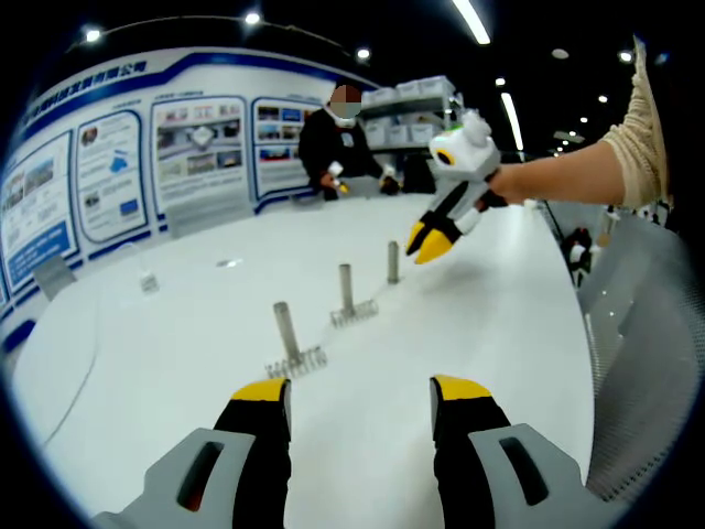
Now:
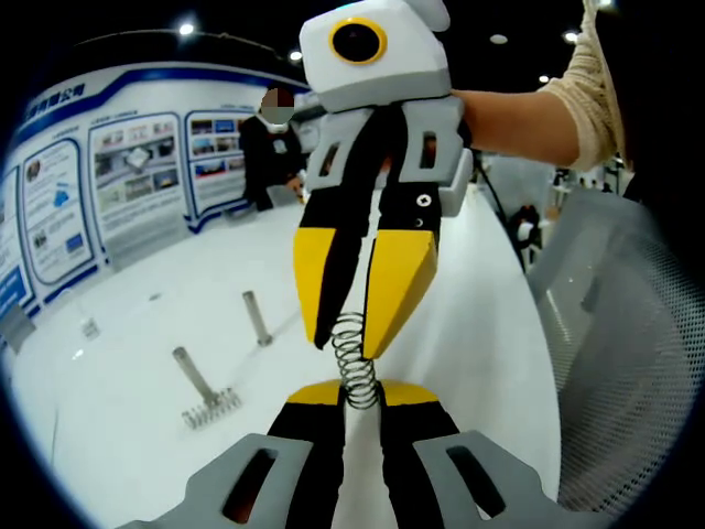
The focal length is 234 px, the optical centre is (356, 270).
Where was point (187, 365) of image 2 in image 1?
[284, 319]
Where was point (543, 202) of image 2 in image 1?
[596, 227]
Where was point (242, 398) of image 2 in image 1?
[328, 359]
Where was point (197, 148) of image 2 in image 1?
[263, 133]
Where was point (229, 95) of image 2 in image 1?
[297, 86]
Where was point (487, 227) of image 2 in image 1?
[545, 241]
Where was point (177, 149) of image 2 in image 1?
[243, 132]
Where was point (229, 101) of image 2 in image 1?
[296, 92]
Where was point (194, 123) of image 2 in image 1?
[261, 109]
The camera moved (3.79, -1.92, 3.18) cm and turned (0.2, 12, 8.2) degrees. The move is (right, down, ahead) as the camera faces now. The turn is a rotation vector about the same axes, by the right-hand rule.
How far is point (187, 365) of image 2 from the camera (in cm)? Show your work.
Match in image 1: (284, 319)
Lens distortion: too large to triangulate
Depth by eye ≈ 12.3 cm
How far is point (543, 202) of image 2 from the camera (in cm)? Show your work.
Match in image 1: (596, 227)
Lens distortion: too large to triangulate
Depth by eye ≈ 83.7 cm
